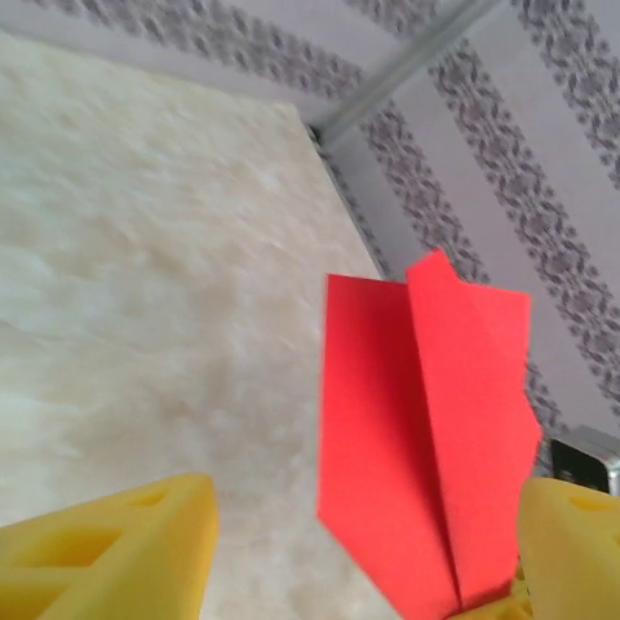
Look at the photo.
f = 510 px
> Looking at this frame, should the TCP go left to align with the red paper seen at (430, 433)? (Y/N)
N
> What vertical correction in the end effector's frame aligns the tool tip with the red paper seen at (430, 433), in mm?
down 55 millimeters
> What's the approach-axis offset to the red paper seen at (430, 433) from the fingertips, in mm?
~86 millimeters
